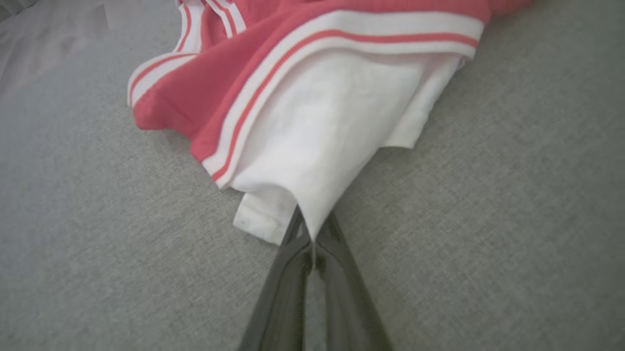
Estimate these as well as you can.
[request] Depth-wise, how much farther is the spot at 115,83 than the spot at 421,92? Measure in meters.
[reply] Around 0.069 m deeper.
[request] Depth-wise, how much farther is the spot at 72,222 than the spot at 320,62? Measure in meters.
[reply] Around 0.028 m deeper.
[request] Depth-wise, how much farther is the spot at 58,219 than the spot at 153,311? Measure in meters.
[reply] Around 0.026 m deeper.
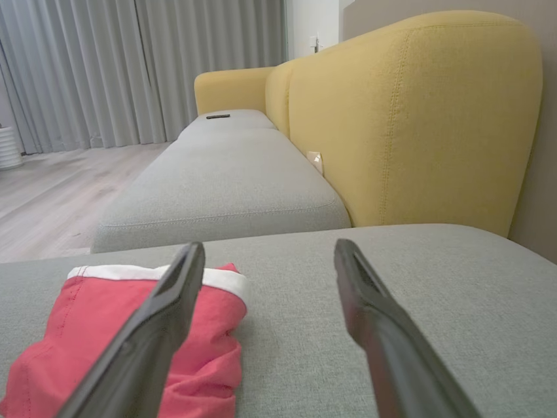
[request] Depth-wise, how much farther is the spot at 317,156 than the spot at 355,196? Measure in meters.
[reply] Around 0.294 m deeper.
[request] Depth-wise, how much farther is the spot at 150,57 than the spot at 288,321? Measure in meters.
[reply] Around 3.073 m deeper.
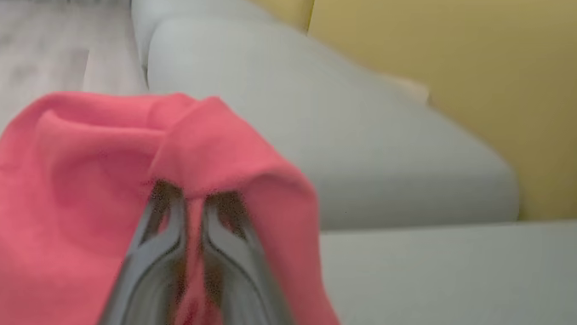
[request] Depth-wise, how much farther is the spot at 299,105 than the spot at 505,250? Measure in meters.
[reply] Around 0.294 m deeper.
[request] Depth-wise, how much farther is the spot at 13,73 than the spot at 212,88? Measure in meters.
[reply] Around 0.713 m deeper.
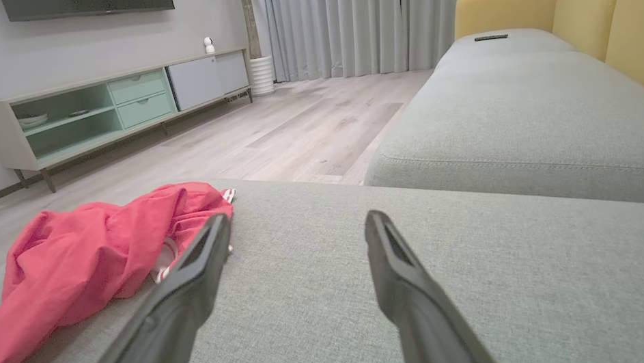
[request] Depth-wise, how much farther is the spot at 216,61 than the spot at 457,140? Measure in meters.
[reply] Around 2.086 m deeper.
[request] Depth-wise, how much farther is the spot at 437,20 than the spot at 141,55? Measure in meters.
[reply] Around 0.879 m deeper.
